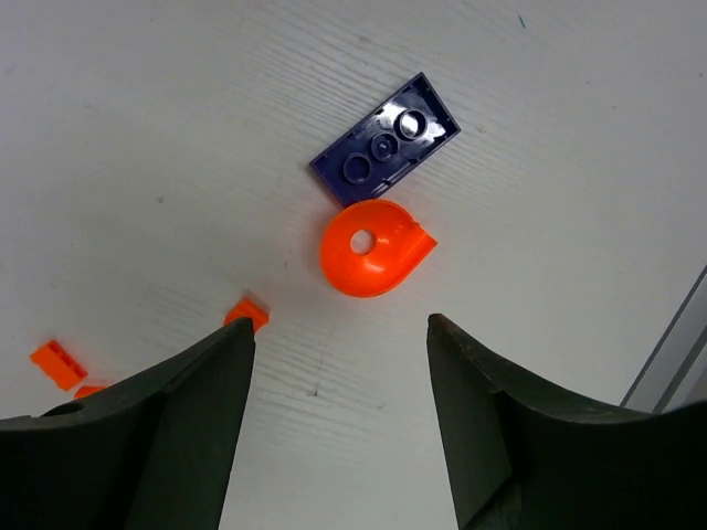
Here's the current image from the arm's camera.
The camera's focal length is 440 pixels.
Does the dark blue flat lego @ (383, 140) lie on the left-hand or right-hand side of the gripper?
right

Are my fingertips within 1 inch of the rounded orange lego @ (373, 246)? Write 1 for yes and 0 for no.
0

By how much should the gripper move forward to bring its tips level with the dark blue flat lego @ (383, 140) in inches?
3.5

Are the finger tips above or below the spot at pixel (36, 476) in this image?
above

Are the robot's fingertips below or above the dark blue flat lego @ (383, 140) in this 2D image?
below

